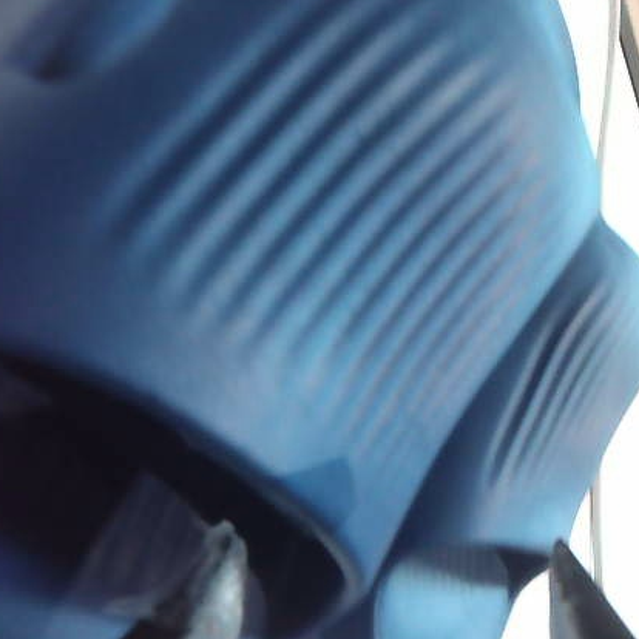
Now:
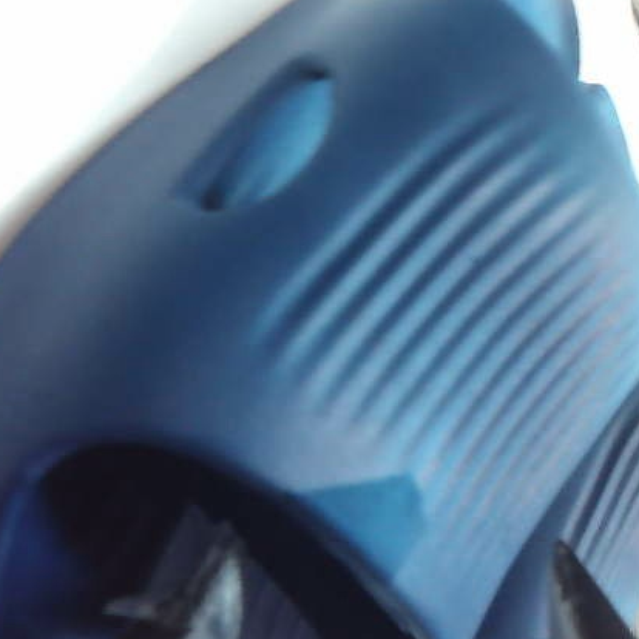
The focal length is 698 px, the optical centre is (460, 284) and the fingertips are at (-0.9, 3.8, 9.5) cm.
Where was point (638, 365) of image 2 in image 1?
[560, 252]
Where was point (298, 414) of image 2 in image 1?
[159, 311]
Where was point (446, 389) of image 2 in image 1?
[336, 282]
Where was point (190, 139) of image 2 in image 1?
[28, 3]
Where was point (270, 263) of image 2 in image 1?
[118, 138]
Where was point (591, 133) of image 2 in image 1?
out of view
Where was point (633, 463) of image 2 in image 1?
[566, 362]
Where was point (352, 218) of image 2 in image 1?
[214, 86]
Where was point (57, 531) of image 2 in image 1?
out of view
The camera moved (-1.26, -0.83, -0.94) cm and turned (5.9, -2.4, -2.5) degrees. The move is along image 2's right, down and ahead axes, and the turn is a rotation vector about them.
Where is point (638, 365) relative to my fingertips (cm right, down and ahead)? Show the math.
Match in image 1: (560, 252)
Lens distortion: small
With the camera's turn undone = (560, 252) rotated by (-5.9, 2.4, 2.5) degrees = (590, 329)
Disparity in x = 590 - 638 = -48 px
Pixels from centre = 590 - 460 = 130 px
Depth = (focal length × move right - pixels from centre × move ahead) / disparity = (698 × (-1.26) - 130 × (-0.94)) / (-48) = (-879.48 - (-122.2)) / (-48) = -757.28 / (-48) = 15.8 cm
Right of the camera = (x - centre x) × depth / focal length = (638 - 460) × 15.8 / 698 = 4.0 cm
Down from the camera = (y - centre y) × depth / focal length = (365 - 284) × 15.8 / 698 = 1.8 cm
From the fingertips = (right, down, depth) - fingertips = (4.0, 1.8, 15.8) - (-0.9, 3.8, 9.5) = (4.9, -2.0, 6.3) cm
Between the fingers? no
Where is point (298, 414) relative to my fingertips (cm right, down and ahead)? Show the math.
Match in image 1: (159, 311)
Lens distortion: small
With the camera's turn undone = (159, 311) rotated by (-5.9, 2.4, 2.5) degrees = (188, 370)
Disparity in x = 188 - 298 = -110 px
Pixels from centre = 188 - 460 = -272 px
Depth = (focal length × move right - pixels from centre × move ahead) / disparity = (698 × (-1.26) - (-272) × (-0.94)) / (-110) = (-879.48 - 255.68) / (-110) = -1135.16 / (-110) = 10.3 cm
Right of the camera = (x - centre x) × depth / focal length = (298 - 460) × 10.3 / 698 = -2.4 cm
Down from the camera = (y - centre y) × depth / focal length = (414 - 284) × 10.3 / 698 = 1.9 cm
From the fingertips = (right, down, depth) - fingertips = (-2.4, 1.9, 10.3) - (-0.9, 3.8, 9.5) = (-1.5, -1.9, 0.8) cm
Between the fingers? no
